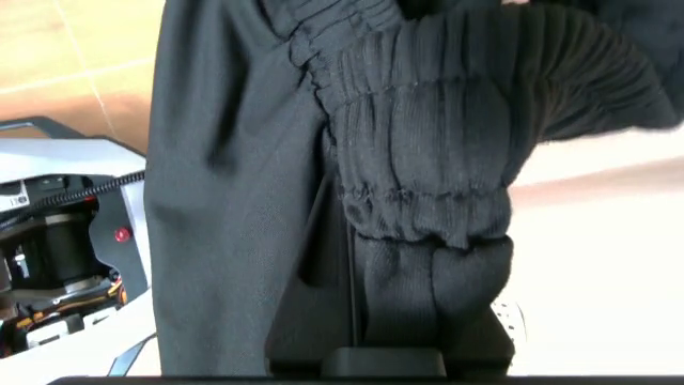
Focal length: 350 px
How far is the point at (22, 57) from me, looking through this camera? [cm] About 87.6cm.
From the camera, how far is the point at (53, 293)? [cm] The depth is 69.0cm.
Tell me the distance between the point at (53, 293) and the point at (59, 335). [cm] About 9.0cm.
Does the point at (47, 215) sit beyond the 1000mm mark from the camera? no
